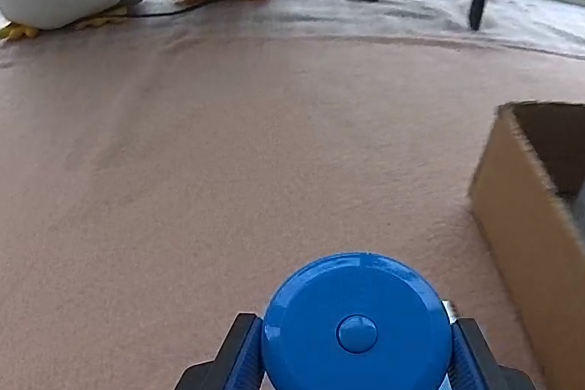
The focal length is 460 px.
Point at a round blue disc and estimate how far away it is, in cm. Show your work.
Pixel: (355, 333)
Endpoints: (262, 343), (451, 343)
Size in pixels = 451 − 262 = 189 px
True size ≈ 4.5 cm
Distance = focal length × true size / size in pixels = 460 × 4.5 / 189 = 11.0 cm
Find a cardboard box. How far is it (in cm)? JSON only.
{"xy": [535, 224], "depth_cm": 18.9}
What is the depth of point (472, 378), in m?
0.092
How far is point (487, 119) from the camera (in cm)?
32.8
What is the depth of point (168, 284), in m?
0.203
